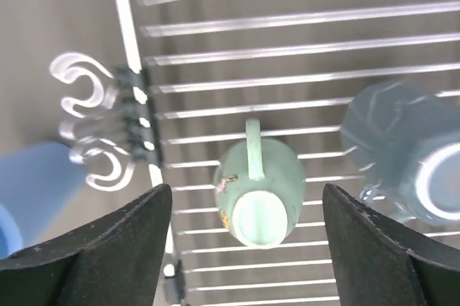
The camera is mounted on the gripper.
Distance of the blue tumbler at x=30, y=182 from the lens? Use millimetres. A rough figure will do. Approx. 264mm
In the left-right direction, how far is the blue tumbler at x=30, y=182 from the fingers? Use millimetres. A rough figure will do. Left by 177mm
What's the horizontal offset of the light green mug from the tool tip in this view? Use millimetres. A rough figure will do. Right by 8mm
